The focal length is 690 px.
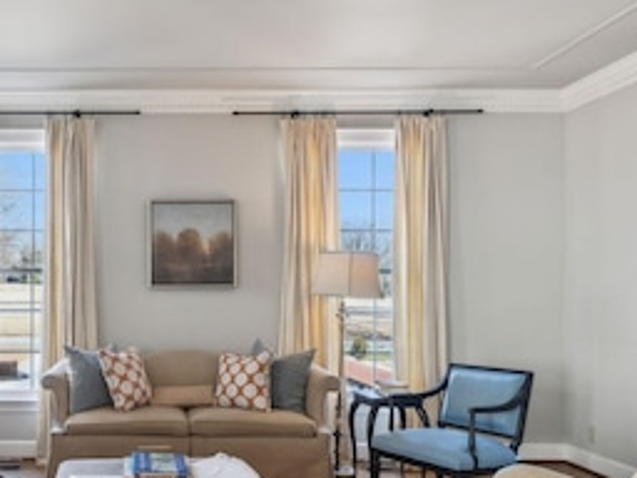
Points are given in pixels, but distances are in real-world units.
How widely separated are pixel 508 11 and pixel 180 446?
333 centimetres

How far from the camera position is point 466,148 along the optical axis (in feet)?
20.2

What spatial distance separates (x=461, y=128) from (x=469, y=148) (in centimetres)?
17

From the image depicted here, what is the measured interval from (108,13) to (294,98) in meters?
2.05

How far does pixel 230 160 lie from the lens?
18.8 feet

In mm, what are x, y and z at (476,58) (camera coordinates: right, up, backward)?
(1009, 1220, -5324)

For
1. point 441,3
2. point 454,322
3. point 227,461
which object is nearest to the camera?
point 227,461

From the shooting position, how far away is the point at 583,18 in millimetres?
4778

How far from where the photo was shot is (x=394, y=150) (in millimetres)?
6106

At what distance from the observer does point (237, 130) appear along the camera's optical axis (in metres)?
5.76

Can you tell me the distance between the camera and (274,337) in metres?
5.65

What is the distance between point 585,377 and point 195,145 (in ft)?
11.7

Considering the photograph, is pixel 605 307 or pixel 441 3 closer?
pixel 441 3

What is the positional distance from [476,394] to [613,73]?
8.44 feet

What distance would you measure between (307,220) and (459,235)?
1265 mm

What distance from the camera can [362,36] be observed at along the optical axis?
4723 mm

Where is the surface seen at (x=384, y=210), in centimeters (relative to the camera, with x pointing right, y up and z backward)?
(49, 22, -616)

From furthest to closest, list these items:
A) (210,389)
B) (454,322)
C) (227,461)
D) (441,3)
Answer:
(454,322) → (210,389) → (441,3) → (227,461)

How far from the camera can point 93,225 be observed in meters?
5.36

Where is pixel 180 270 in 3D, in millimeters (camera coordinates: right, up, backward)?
(-1141, -255, -5505)

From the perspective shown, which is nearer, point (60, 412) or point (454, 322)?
point (60, 412)

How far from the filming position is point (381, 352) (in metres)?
6.05

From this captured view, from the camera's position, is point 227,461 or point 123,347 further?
point 123,347
